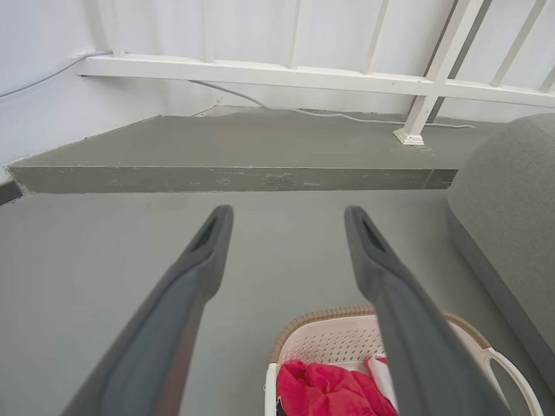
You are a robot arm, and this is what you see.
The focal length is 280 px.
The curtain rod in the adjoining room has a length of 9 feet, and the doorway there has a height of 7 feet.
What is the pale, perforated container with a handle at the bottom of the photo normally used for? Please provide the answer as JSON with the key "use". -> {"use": "holding and carrying laundry"}
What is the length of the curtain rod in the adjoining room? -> The curtain rod in the adjoining room is 9 feet long.
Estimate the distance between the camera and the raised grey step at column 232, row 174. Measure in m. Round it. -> 0.66 m.
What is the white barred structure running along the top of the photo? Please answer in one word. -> Railing
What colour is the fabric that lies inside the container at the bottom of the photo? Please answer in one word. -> Red
